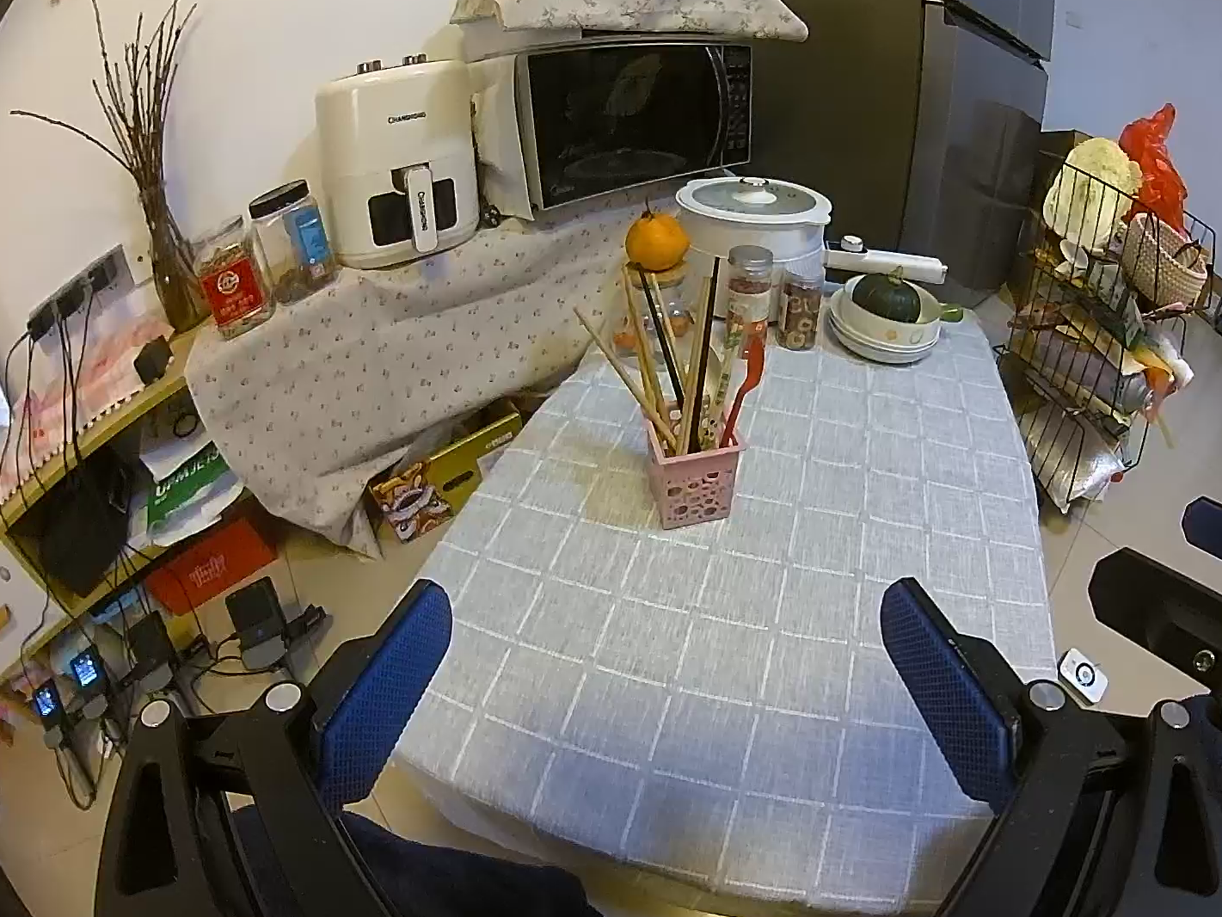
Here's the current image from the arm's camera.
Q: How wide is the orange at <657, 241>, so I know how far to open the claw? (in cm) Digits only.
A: 8.1
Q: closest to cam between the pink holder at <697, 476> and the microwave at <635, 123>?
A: pink holder
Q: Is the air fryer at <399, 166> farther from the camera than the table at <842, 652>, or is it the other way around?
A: air fryer
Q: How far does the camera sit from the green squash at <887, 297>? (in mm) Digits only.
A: 663
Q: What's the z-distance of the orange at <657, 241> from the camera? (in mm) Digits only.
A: 613
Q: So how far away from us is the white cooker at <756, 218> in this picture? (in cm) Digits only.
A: 65.6
